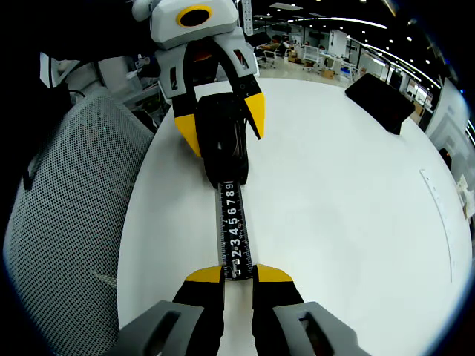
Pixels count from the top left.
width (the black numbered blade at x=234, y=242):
2 centimetres
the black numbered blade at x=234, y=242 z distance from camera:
13 centimetres
